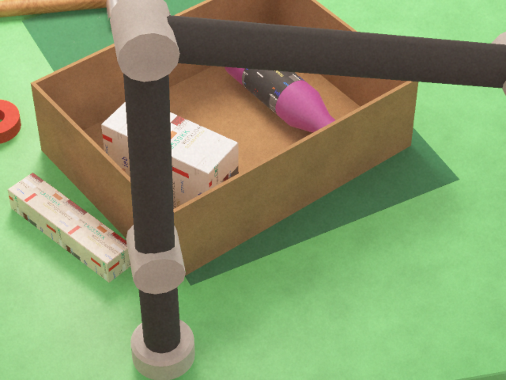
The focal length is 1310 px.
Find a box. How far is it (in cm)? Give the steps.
Location: (70, 226)
Edges: (57, 243), (82, 210)
Size in the image = √((82 - 57)² + (243 - 210)²) = 41 px
Real size ≈ 5.3 cm
Depth = focal length · real size / size in the image = 1310 · 5.3 / 41 = 169.3 cm
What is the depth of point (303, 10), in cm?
183.5
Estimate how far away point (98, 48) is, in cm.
192.2
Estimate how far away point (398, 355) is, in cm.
153.2
